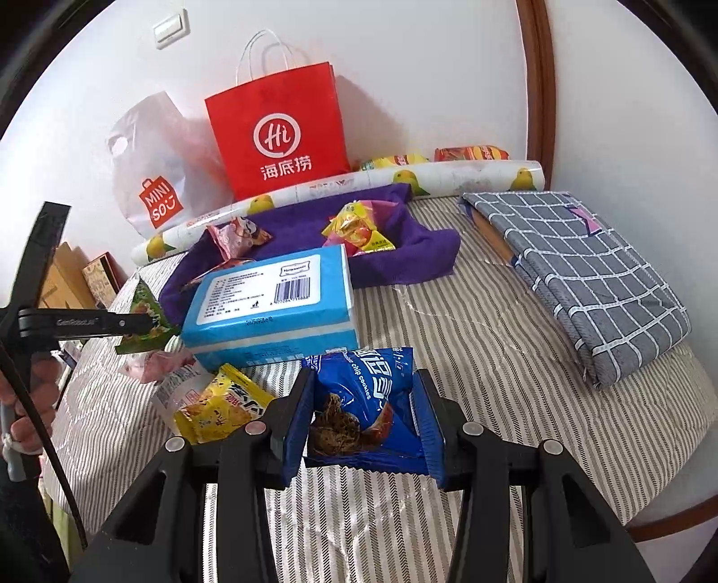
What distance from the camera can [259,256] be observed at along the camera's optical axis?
381 millimetres

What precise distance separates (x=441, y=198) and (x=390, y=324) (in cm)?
31.5

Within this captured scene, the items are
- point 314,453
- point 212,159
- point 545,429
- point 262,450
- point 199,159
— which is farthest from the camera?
point 212,159

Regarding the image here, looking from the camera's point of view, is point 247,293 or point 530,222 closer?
point 247,293

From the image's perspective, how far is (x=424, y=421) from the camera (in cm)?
8.9

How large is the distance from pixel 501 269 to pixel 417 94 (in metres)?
0.442

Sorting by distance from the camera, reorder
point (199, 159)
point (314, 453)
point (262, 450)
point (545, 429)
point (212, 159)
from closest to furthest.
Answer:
point (262, 450)
point (314, 453)
point (545, 429)
point (199, 159)
point (212, 159)

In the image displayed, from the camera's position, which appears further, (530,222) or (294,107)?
(294,107)

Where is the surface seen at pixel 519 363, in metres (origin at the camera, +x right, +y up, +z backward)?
(0.130, -0.048, -0.201)

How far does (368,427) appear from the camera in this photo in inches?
3.93

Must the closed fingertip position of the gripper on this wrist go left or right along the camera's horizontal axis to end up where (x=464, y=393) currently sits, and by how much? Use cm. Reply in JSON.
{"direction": "right", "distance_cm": 7.5}

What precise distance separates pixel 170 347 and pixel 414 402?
30.4 cm

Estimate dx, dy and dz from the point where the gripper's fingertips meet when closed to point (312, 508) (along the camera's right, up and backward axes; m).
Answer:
(-0.035, -0.098, -0.014)

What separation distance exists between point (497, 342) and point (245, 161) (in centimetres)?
48.8

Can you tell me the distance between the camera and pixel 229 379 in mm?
193

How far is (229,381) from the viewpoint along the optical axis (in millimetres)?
190

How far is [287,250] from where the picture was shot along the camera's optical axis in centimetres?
37.9

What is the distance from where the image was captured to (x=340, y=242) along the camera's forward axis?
1.001 feet

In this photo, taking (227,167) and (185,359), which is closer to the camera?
(185,359)

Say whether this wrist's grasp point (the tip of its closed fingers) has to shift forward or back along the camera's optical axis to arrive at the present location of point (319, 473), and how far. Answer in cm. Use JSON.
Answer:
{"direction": "forward", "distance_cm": 3.3}

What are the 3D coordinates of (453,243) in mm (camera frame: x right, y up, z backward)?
(95, 65, -276)

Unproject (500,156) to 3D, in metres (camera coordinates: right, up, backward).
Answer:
(0.299, 0.325, -0.486)

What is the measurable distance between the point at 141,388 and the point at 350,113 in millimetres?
600

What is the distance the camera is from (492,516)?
1.69 inches

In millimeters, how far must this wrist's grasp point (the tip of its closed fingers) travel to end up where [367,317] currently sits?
140

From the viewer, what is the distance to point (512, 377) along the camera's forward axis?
193mm

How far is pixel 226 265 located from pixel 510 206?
39.8 cm
